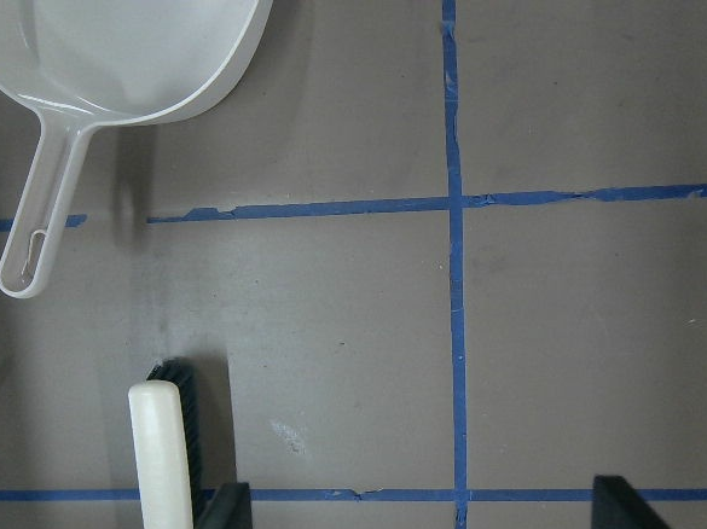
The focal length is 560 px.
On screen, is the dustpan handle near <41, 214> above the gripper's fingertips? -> Yes
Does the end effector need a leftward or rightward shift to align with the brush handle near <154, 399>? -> Left
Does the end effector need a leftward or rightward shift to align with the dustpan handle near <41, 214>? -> Left
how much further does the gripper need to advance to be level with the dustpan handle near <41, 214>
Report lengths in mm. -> 242 mm
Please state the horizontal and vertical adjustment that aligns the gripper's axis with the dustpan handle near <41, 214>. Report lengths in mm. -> Left 247 mm, up 84 mm
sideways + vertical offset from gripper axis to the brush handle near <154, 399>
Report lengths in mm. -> Left 179 mm, down 53 mm
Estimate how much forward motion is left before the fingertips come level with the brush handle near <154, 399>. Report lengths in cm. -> 25.7 cm
